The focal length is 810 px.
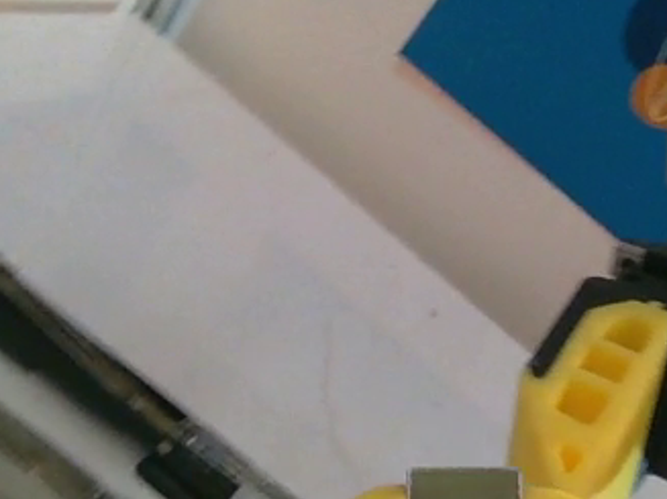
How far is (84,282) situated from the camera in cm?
50.7

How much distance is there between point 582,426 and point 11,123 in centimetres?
51.5

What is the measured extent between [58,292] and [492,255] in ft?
1.481

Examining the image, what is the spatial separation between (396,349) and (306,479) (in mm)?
179

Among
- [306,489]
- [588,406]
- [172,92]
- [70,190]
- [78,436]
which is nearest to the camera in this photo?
[588,406]

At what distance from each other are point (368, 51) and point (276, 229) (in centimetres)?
24.3

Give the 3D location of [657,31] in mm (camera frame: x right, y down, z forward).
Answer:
(293, -198, 689)

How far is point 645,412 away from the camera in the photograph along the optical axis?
0.614 feet

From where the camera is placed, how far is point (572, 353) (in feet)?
0.608

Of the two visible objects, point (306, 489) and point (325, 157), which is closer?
point (306, 489)

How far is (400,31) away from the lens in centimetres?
79.1

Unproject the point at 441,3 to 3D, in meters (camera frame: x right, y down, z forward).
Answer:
(0.105, -0.239, 0.767)

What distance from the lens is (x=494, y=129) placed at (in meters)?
0.776

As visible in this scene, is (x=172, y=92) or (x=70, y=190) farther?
(x=172, y=92)

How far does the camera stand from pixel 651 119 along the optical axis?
27.95 inches

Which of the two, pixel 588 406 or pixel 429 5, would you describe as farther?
pixel 429 5

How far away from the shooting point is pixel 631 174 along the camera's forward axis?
0.730 meters

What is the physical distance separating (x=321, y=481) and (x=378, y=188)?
16.44 inches

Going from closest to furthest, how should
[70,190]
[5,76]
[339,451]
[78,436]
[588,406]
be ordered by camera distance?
[588,406], [78,436], [339,451], [70,190], [5,76]

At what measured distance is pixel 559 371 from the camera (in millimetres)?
182

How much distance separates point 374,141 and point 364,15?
127 millimetres

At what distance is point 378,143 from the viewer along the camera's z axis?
0.832 meters

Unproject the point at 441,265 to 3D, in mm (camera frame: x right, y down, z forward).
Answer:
(114, 17, 836)
